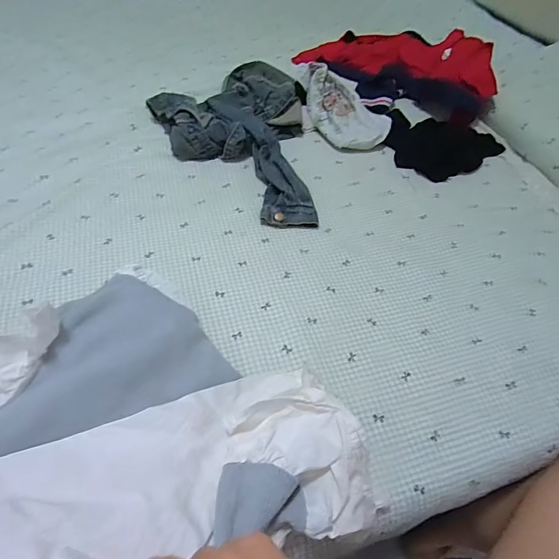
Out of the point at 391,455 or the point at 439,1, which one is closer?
the point at 391,455

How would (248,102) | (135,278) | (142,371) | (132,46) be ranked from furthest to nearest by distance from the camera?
(132,46) → (248,102) → (135,278) → (142,371)

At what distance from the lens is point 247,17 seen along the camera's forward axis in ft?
4.14

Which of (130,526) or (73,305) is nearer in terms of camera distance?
(130,526)

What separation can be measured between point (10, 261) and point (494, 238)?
81.9cm

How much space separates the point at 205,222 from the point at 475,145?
64.8 centimetres

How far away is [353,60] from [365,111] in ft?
1.05

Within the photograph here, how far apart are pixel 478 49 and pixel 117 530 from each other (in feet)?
3.57

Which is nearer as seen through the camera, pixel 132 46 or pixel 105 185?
pixel 105 185

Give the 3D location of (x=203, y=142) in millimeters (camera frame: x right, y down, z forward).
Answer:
(-152, -272, 736)

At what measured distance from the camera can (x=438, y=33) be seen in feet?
4.14

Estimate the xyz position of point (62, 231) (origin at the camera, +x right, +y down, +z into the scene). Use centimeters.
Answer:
(-35.7, -7.9, 61.1)

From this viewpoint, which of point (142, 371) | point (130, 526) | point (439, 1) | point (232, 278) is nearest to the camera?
point (130, 526)

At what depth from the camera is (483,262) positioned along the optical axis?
0.64 metres

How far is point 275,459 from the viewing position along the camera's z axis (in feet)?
1.16

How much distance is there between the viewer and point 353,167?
796 millimetres

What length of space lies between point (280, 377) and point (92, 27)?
1.18m

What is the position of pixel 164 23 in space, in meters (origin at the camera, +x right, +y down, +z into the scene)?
(-0.361, -0.805, 1.165)

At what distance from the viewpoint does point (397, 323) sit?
22.00 inches

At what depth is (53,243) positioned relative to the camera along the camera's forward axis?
597 millimetres

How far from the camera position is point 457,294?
0.60 m

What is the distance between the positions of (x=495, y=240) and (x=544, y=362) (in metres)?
0.24

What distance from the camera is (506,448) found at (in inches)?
18.85
